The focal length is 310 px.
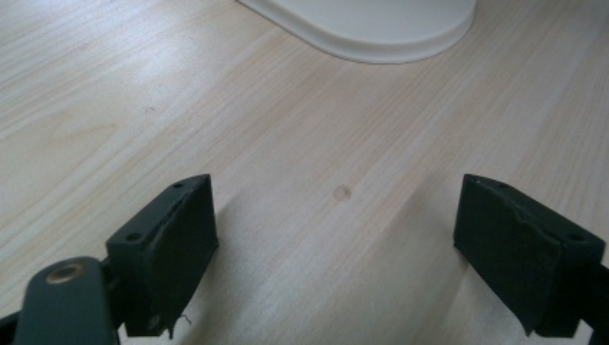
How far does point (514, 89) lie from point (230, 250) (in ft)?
0.45

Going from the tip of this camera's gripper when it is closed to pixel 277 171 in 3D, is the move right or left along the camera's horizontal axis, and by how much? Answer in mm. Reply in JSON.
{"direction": "left", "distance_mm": 20}

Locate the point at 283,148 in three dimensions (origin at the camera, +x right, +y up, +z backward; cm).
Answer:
(-0.8, 0.9, -12.1)

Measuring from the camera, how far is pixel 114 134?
124 millimetres

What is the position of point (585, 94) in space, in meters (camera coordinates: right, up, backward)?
(0.122, 0.034, -0.135)

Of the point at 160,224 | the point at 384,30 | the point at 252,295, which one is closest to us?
the point at 160,224

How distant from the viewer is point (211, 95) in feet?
0.44

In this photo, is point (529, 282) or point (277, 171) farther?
point (277, 171)

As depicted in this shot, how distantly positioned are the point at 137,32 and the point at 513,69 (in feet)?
0.59

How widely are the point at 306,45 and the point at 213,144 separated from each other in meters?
0.07

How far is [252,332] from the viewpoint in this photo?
0.09 m

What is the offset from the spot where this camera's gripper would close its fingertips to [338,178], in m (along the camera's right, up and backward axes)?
(0.003, 0.005, -0.002)

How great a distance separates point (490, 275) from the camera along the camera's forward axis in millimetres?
78

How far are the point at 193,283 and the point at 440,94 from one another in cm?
12.1

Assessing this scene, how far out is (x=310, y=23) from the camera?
0.14 m

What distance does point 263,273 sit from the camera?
0.10 meters

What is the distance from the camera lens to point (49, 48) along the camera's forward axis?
147 mm

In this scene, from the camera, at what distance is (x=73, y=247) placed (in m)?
0.10

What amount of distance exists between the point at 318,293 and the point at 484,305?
0.05 metres

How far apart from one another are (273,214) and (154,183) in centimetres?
4.6

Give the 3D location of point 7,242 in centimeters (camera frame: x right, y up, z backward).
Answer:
(-9.8, -2.3, -10.2)

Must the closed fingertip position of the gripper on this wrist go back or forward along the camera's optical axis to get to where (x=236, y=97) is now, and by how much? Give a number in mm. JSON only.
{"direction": "forward", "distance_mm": 20}

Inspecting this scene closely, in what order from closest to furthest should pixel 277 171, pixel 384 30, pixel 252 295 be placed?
pixel 252 295, pixel 277 171, pixel 384 30

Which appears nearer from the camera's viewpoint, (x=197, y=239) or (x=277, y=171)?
(x=197, y=239)

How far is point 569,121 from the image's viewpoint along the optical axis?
12.8 cm

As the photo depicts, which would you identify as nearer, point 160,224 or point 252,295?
point 160,224

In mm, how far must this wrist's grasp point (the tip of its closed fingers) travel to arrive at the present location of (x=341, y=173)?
9
